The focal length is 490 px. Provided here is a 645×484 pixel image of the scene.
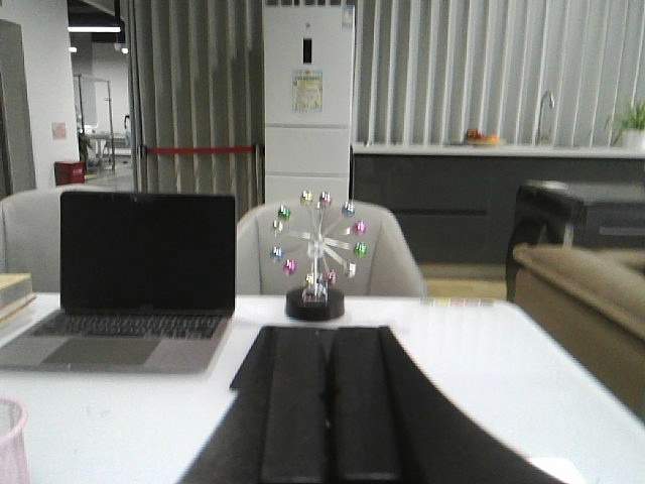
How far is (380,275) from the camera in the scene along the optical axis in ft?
3.507

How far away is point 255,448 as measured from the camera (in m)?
0.077

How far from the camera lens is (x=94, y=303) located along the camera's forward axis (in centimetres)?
86.1

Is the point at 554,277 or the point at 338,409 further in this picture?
the point at 554,277

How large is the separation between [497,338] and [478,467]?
77.0 cm

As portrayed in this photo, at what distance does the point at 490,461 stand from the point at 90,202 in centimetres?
88.6

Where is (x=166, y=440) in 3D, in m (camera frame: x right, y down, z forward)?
(-0.160, 0.220, 0.526)

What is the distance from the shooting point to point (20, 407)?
0.408 meters

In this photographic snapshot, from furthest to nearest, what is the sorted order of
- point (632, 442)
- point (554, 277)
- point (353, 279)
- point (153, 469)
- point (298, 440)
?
point (554, 277)
point (353, 279)
point (632, 442)
point (153, 469)
point (298, 440)

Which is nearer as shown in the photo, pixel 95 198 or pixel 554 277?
pixel 95 198

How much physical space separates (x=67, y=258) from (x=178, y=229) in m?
0.199

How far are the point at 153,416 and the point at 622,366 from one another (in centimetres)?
108.6

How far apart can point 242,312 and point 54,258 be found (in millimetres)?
623

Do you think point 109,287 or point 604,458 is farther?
point 109,287

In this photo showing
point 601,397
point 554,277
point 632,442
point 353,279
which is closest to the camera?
point 632,442

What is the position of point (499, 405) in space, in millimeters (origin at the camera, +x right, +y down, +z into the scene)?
(214, 209, 595)

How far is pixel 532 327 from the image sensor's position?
0.829 metres

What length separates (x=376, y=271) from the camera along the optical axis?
1081 millimetres

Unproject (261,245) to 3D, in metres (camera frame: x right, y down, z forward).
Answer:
(-0.132, 0.034, 1.131)

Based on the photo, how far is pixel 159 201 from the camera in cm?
84.8

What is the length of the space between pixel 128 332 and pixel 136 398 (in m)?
0.183

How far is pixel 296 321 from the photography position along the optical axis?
0.840 meters

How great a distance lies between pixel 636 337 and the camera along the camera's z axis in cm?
112.5
